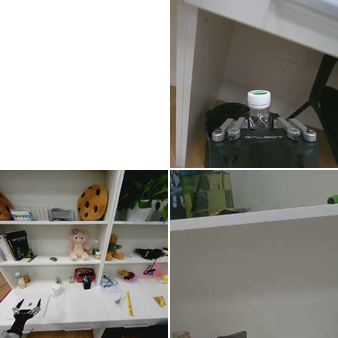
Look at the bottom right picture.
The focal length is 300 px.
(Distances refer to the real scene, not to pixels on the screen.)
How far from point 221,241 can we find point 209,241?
0.031m

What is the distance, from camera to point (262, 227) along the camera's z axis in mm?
744

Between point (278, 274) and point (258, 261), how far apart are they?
5.9 centimetres

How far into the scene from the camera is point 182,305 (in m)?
0.821

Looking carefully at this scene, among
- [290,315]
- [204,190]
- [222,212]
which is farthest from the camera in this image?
[290,315]

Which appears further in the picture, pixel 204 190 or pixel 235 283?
pixel 235 283

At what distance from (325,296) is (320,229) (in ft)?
0.556

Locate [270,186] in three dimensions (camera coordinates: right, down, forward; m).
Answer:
(0.043, -0.161, 0.729)

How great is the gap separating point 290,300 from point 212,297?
0.664 ft

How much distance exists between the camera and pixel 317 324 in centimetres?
75.3

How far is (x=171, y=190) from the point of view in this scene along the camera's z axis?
602 mm

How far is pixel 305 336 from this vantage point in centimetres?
76.4

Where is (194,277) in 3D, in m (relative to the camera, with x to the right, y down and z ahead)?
(-0.150, 0.061, 0.802)

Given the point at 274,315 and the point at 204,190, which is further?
the point at 274,315

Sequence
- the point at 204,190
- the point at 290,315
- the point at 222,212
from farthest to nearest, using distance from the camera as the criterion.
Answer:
1. the point at 290,315
2. the point at 204,190
3. the point at 222,212

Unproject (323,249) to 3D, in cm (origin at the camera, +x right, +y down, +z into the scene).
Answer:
(17.1, -1.0, 72.2)

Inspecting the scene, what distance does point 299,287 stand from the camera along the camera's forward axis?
2.455 ft

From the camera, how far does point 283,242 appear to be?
741 millimetres

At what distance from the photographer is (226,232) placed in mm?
766

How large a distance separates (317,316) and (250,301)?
0.587 ft

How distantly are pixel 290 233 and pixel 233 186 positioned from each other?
0.580 feet

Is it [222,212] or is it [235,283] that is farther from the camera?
[235,283]

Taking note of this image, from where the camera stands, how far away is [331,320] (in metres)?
0.744
